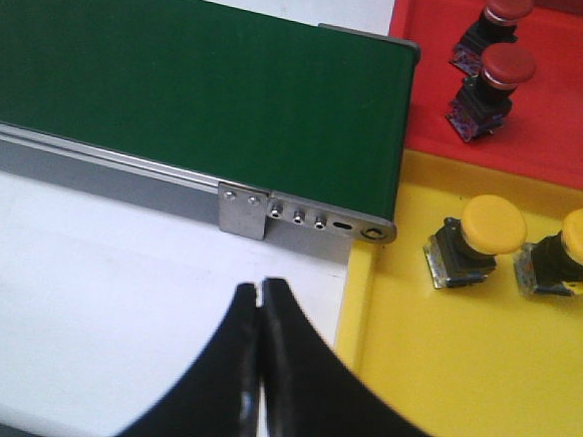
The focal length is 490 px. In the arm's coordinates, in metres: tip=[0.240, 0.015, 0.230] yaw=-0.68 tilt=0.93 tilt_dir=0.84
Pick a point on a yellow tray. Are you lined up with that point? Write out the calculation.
Yellow tray: pixel (481, 359)
Going straight down, the gripper lands at: (250, 431)
Offset right in the picture ~ 0.149 m
Offset up in the picture ~ 0.042 m
Picture right, in the arm's axes = (cos(yaw), sin(yaw)) = (cos(-0.68), sin(-0.68)) = (0.778, -0.629)
Picture up, in the arm's axes = (-sin(yaw), cos(yaw)) = (0.629, 0.778)
Move = offset right * picture right + offset up * picture up = 0.149 * (0.778, -0.629) + 0.042 * (0.629, 0.778) = (0.142, -0.061) m
Goal = tip + move = (0.240, 0.015) + (0.142, -0.061) = (0.382, -0.046) m
Length of the move = sqrt(0.142**2 + (-0.061)**2) = 0.155 m
Lined up (within 0.02 m)? 0.155 >= 0.02, so no
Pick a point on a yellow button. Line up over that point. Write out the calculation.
Yellow button: pixel (495, 229)
Going straight down, the gripper lands at: (250, 431)
Offset right in the picture ~ 0.139 m
Offset up in the picture ~ 0.096 m
Picture right, in the arm's axes = (cos(yaw), sin(yaw)) = (cos(-0.68), sin(-0.68)) = (0.778, -0.629)
Picture up, in the arm's axes = (-sin(yaw), cos(yaw)) = (0.629, 0.778)
Move = offset right * picture right + offset up * picture up = 0.139 * (0.778, -0.629) + 0.096 * (0.629, 0.778) = (0.169, -0.013) m
Goal = tip + move = (0.240, 0.015) + (0.169, -0.013) = (0.409, 0.002) m
Length of the move = sqrt(0.169**2 + (-0.013)**2) = 0.169 m
Lined up already (within 0.02 m)? 0.169 >= 0.02, so no
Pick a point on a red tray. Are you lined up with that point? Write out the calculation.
Red tray: pixel (537, 143)
Going straight down, the gripper lands at: (250, 431)
Offset right in the picture ~ 0.234 m
Offset up in the picture ~ 0.210 m
Picture right, in the arm's axes = (cos(yaw), sin(yaw)) = (cos(-0.68), sin(-0.68)) = (0.778, -0.629)
Picture up, in the arm's axes = (-sin(yaw), cos(yaw)) = (0.629, 0.778)
Move = offset right * picture right + offset up * picture up = 0.234 * (0.778, -0.629) + 0.210 * (0.629, 0.778) = (0.314, 0.016) m
Goal = tip + move = (0.240, 0.015) + (0.314, 0.016) = (0.554, 0.031) m
Length of the move = sqrt(0.314**2 + 0.016**2) = 0.314 m
Lined up (within 0.02 m)? 0.314 >= 0.02, so no
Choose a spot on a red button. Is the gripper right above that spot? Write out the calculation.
Red button: pixel (510, 3)
Going straight down, the gripper lands at: (250, 431)
Offset right in the picture ~ 0.197 m
Offset up in the picture ~ 0.287 m
Picture right, in the arm's axes = (cos(yaw), sin(yaw)) = (cos(-0.68), sin(-0.68)) = (0.778, -0.629)
Picture up, in the arm's axes = (-sin(yaw), cos(yaw)) = (0.629, 0.778)
Move = offset right * picture right + offset up * picture up = 0.197 * (0.778, -0.629) + 0.287 * (0.629, 0.778) = (0.334, 0.099) m
Goal = tip + move = (0.240, 0.015) + (0.334, 0.099) = (0.574, 0.114) m
Length of the move = sqrt(0.334**2 + 0.099**2) = 0.348 m
Lined up (within 0.02 m)? 0.348 >= 0.02, so no
